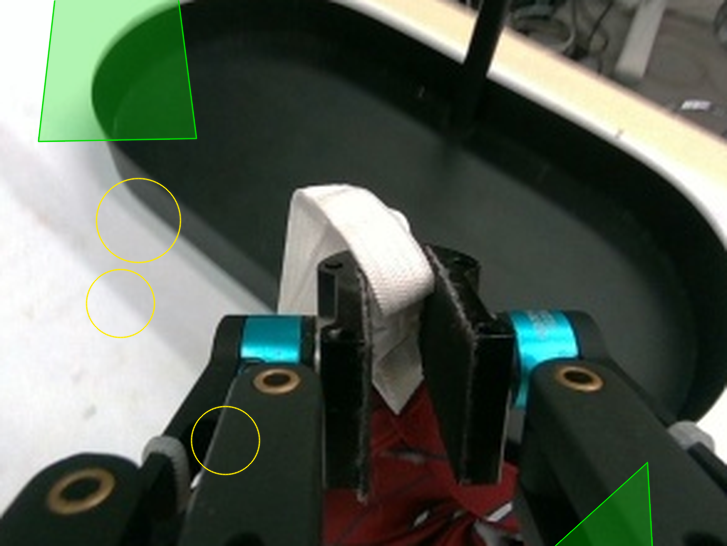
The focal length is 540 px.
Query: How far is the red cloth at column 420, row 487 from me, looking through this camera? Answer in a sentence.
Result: Relative to the camera, the red cloth at column 420, row 487 sits at a depth of 16.2 cm.
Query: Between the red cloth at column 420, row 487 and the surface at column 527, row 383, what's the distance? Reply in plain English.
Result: Straight-line distance, the red cloth at column 420, row 487 to the surface at column 527, row 383: 9.8 cm.
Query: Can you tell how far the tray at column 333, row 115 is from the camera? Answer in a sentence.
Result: Along the camera's viewing axis, the tray at column 333, row 115 is 28.1 cm out.
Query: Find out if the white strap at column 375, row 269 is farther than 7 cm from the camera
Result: yes
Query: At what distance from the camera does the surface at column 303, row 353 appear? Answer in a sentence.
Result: The surface at column 303, row 353 sits 7.8 cm from the camera.
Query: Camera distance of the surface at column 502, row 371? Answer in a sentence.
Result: Measured from the camera, the surface at column 502, row 371 is 7.6 cm away.
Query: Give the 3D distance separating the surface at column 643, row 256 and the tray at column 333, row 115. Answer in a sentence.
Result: The segment joining the surface at column 643, row 256 and the tray at column 333, row 115 has a length of 16.3 cm.
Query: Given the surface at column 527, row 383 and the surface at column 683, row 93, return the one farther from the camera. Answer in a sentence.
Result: Of the two, the surface at column 527, row 383 and the surface at column 683, row 93, the farther is the surface at column 683, row 93.
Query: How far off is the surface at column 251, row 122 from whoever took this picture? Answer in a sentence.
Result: Relative to the camera, the surface at column 251, row 122 sits at a depth of 27.1 cm.
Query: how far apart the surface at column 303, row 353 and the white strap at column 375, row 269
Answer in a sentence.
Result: The distance separating the surface at column 303, row 353 and the white strap at column 375, row 269 is roughly 2.2 cm.
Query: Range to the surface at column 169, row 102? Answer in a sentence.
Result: Relative to the camera, the surface at column 169, row 102 sits at a depth of 27.2 cm.
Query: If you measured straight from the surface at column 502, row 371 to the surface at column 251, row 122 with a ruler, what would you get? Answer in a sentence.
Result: Taking depth into account, the surface at column 502, row 371 and the surface at column 251, row 122 are 22.8 cm apart.
